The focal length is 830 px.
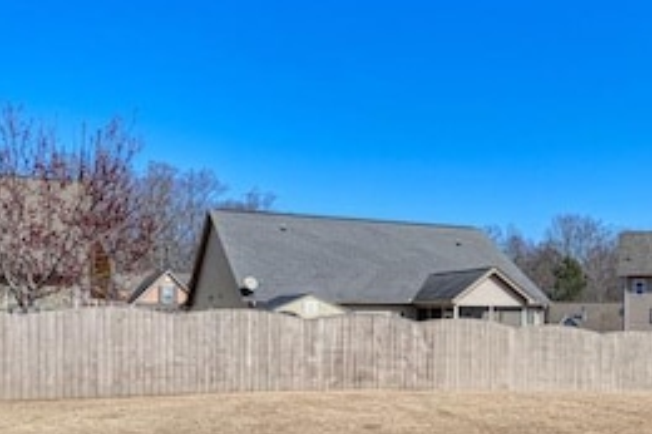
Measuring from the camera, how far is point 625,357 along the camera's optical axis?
56.2 ft

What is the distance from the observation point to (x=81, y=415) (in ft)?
34.1

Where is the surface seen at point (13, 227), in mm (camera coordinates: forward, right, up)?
(17732, -6139, -311)

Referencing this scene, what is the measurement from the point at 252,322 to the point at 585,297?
148 ft

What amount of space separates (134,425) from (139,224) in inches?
490

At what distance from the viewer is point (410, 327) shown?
15465mm

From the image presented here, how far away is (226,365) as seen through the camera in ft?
46.8

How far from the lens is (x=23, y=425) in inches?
377

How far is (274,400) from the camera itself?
1169 centimetres

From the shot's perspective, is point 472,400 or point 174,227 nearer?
point 472,400

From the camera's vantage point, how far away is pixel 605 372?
55.2 ft

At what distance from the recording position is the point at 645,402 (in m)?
10.5

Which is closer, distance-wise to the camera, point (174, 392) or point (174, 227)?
point (174, 392)

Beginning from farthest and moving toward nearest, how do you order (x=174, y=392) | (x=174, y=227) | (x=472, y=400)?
(x=174, y=227), (x=174, y=392), (x=472, y=400)

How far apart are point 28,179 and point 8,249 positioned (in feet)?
7.19

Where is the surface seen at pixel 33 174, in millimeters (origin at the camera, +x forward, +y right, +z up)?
(19434, -6248, 802)

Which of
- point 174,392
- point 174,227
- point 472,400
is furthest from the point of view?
point 174,227

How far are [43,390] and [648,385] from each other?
39.9 feet

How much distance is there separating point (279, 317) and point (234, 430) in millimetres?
5987

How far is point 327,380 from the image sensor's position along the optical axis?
14.8 m

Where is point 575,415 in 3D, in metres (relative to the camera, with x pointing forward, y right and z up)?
(9.28, 2.93, -2.32)

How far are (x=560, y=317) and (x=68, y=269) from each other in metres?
30.1
